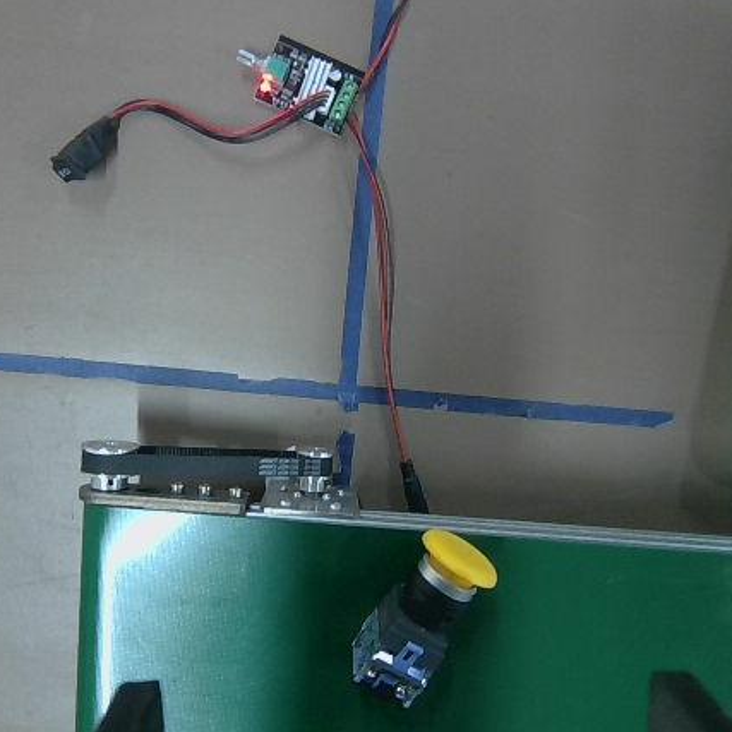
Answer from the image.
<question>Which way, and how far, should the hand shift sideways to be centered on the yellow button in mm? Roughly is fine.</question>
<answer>39 millimeters right</answer>
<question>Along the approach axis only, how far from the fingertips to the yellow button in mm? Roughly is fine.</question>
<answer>193 millimeters</answer>
